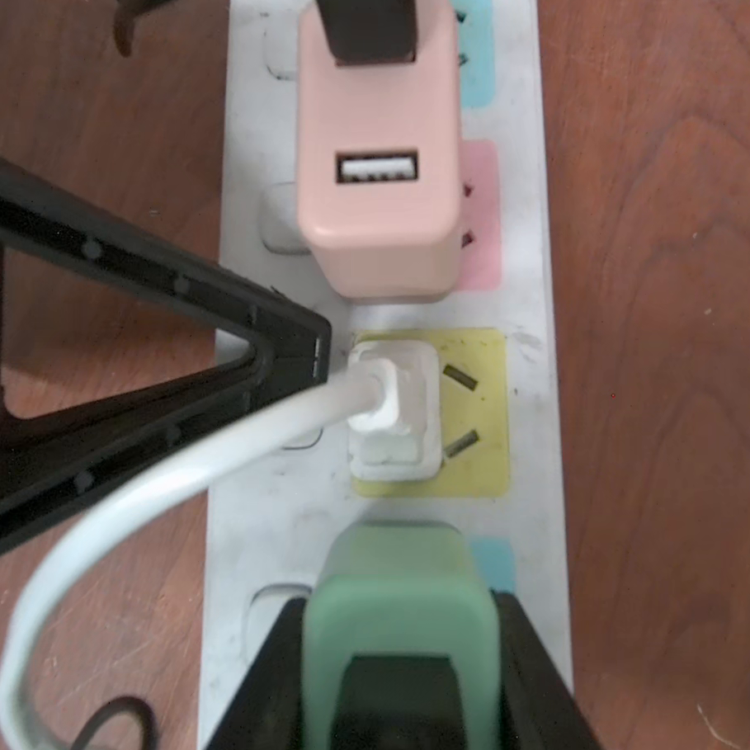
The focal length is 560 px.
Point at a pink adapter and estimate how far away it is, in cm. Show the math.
Pixel: (378, 176)
Edges: (297, 142), (459, 142)
Apparent span = 459 - 297 = 162 px
True span ≈ 2.5 cm
Depth = focal length × true span / apparent span = 560 × 2.5 / 162 = 8.6 cm
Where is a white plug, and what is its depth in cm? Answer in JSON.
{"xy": [394, 435], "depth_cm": 10.8}
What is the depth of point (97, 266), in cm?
8.9
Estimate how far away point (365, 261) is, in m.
0.091
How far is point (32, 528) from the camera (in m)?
0.088
